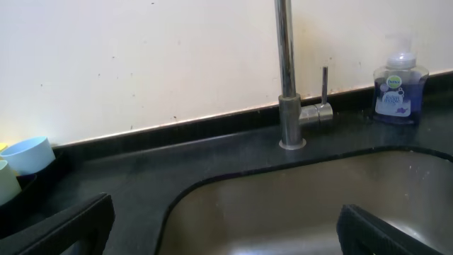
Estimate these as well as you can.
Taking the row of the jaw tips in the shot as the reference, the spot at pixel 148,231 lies below it.
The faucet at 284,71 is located 31.6 centimetres from the end effector's fingertips.
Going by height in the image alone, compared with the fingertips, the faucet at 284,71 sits higher.
